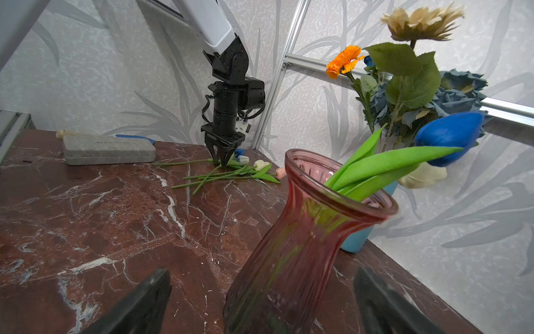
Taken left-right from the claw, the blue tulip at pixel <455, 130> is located 0.149m right.
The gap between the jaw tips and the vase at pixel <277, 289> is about 0.100m.
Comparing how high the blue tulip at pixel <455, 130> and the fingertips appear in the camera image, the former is higher.
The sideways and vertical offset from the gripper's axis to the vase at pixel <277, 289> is 0.018m right and 0.086m down.
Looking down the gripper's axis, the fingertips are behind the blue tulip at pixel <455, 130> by 0.075m.
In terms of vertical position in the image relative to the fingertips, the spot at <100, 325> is further down.
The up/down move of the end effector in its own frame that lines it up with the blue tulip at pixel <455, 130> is 0.048m up.
